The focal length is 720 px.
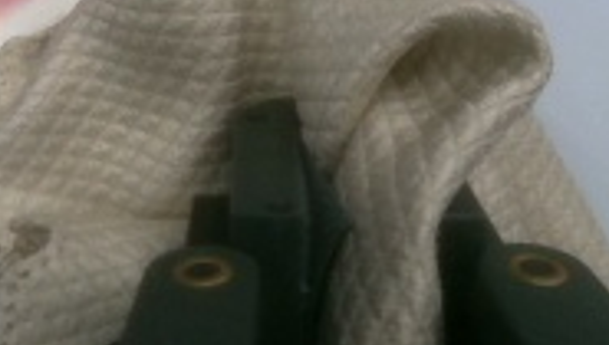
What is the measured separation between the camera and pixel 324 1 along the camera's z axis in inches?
3.59

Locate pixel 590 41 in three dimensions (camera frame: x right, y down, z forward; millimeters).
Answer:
(60, -28, 153)

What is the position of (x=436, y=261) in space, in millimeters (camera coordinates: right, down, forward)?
(14, 9, 77)

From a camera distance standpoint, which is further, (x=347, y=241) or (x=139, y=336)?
(x=347, y=241)

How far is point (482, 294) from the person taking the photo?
2.69 inches

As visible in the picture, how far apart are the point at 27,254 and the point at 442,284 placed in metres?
0.049

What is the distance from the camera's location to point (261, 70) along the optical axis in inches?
3.74

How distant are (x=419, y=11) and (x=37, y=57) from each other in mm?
51

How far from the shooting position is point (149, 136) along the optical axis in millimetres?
94

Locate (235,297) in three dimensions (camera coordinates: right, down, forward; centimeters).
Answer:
(-0.6, 1.1, 6.6)

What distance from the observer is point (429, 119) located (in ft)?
0.283

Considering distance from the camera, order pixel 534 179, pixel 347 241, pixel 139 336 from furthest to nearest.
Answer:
pixel 534 179
pixel 347 241
pixel 139 336

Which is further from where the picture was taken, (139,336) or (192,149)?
(192,149)

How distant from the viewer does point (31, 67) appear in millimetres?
92

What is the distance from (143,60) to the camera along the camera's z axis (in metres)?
0.093

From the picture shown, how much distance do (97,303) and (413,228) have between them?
0.037 m

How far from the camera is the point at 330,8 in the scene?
90 millimetres

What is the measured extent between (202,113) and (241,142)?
1.2 cm

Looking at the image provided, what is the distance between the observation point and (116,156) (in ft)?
0.303

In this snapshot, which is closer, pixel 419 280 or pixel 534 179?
pixel 419 280

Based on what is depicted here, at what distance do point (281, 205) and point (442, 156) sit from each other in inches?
0.81

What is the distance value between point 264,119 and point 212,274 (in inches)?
1.01

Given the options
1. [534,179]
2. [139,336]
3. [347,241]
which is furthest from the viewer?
[534,179]
